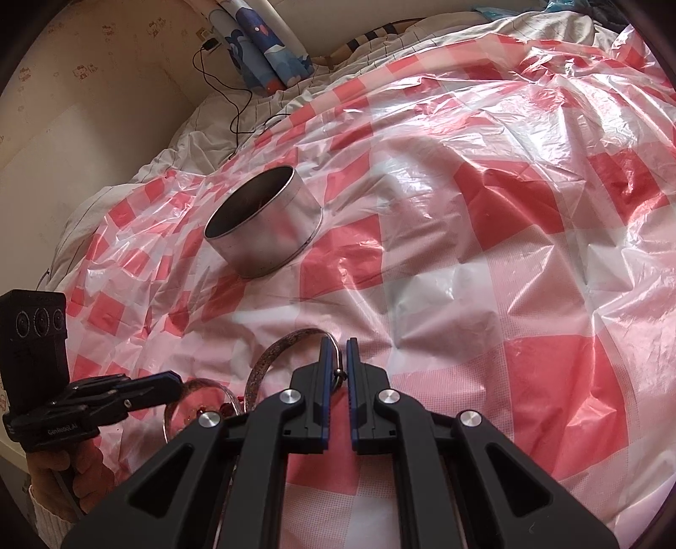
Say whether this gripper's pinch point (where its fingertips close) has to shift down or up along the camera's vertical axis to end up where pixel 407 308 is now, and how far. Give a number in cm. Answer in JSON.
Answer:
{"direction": "up", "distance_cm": 2.4}

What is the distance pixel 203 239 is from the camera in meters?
0.30

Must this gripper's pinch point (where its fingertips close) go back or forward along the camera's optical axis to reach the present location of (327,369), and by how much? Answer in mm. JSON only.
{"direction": "back", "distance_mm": 34}

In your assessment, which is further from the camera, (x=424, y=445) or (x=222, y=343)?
(x=222, y=343)

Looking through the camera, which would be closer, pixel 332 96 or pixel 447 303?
pixel 447 303

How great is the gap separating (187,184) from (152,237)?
0.22 meters

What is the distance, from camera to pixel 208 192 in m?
0.48

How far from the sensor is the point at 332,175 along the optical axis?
0.834 ft

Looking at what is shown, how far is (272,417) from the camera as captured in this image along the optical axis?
6.7cm

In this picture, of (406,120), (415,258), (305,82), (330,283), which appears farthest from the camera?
(305,82)

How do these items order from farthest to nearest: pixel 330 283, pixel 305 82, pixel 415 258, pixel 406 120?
pixel 305 82, pixel 406 120, pixel 330 283, pixel 415 258

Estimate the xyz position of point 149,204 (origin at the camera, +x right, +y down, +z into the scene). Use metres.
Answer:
(-0.425, -0.178, 0.449)

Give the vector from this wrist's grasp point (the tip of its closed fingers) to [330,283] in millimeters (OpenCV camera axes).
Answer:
(-7, -37, 26)

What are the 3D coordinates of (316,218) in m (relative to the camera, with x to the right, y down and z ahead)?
(-0.019, -0.053, 0.207)

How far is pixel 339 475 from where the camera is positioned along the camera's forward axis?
7.5cm

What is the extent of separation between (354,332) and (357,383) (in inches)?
1.88

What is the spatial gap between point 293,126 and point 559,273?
0.52m

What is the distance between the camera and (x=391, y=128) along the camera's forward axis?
0.26 m

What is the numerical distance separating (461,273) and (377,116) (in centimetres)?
27.9

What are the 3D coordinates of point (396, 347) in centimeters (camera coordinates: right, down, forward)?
(2.7, 3.0, 11.7)

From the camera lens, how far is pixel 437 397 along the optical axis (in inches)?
3.28

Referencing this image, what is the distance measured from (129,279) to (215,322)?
280 millimetres

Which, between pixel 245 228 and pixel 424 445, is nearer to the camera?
pixel 424 445

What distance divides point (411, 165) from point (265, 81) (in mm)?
815

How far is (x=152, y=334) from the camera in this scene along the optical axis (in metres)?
0.26

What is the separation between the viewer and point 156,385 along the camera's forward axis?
0.417ft

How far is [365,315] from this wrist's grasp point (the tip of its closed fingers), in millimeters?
24
